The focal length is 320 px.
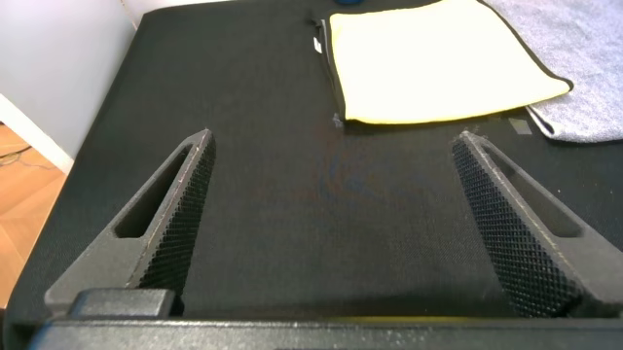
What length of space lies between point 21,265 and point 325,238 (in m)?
1.354

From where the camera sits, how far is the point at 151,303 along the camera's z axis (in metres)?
0.061

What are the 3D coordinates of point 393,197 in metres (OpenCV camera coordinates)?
(0.100, 0.027, 0.355)

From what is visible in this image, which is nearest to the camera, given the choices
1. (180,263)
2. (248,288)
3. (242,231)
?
(180,263)

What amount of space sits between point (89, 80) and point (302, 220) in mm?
409

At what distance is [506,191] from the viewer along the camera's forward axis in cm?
8.8

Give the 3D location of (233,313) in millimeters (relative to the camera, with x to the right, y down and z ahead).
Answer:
(-67, 130, 290)

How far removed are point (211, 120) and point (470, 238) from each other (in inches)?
14.18

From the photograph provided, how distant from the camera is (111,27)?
56.1 cm

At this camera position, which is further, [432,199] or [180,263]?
[432,199]

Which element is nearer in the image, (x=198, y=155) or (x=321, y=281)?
(x=198, y=155)

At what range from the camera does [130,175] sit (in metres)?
0.396

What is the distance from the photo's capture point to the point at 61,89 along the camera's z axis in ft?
1.408

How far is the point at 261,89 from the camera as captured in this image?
19.13 inches

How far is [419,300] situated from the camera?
0.946 ft

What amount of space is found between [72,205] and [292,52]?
394mm

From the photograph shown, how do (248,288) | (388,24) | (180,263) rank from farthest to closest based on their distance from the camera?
(388,24) > (248,288) > (180,263)

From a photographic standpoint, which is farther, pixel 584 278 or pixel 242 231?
pixel 242 231

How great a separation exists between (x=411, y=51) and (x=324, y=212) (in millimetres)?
316

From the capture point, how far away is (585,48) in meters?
0.475

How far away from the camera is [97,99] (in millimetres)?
494

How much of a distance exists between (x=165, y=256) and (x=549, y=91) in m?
0.506

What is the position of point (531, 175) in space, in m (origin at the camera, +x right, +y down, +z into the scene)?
(0.263, 0.002, 0.362)
